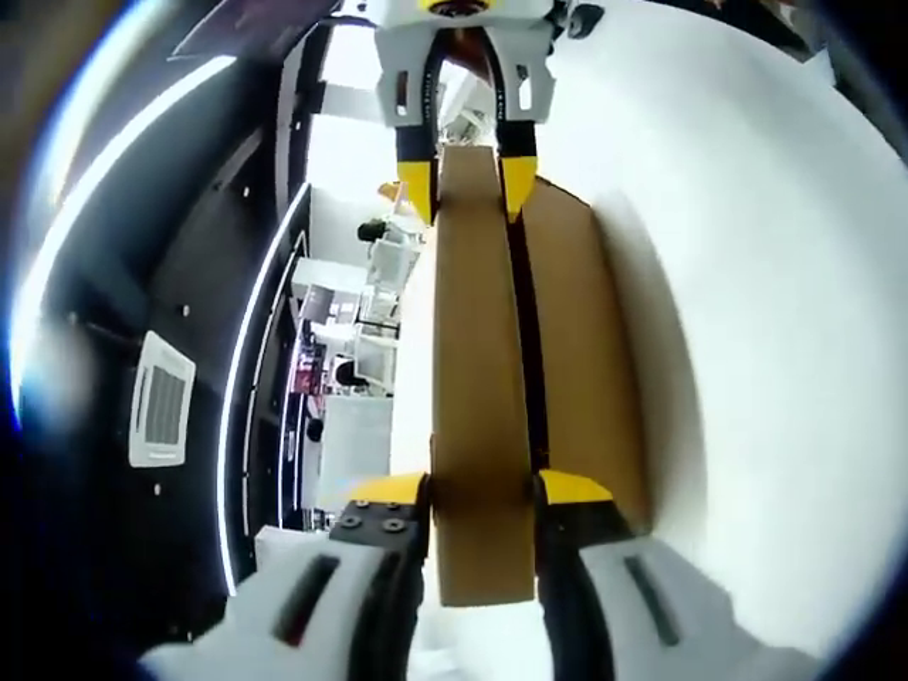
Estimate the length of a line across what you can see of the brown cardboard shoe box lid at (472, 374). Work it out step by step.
Real size ≈ 4.0 cm
Opposite edges: (433, 377), (522, 372)
Size in the image = √((522 - 433)² + (377 - 372)²) = 89 px
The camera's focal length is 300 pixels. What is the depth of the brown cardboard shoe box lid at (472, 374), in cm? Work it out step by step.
Distance = focal length × real size / size in the image = 300 × 4.0 / 89 = 13.5 cm
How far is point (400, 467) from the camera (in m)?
0.788
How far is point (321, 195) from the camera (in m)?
4.982
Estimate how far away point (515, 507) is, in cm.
10.9
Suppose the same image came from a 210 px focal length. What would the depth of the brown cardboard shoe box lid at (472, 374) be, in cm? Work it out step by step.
Distance = focal length × real size / size in the image = 210 × 4.0 / 89 = 9.4 cm
